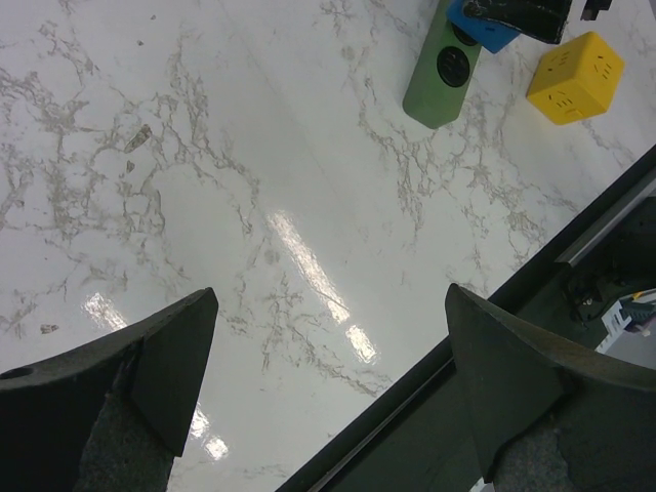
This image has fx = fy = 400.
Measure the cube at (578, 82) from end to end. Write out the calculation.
Real span ≈ 9.0 cm
Opposite edges: (548, 52), (606, 110)
Span in the image = √((606 - 548)² + (110 - 52)²) = 82 px
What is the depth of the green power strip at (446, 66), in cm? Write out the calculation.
Real span ≈ 5.1 cm
Opposite edges: (420, 57), (471, 75)
Span in the image = √((471 - 420)² + (75 - 57)²) = 54 px
Depth = focal length · real span / span in the image = 400 · 5.1 / 54 = 37.8 cm
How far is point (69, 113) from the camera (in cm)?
28.0
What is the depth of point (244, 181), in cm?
32.7
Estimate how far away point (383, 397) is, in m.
0.38
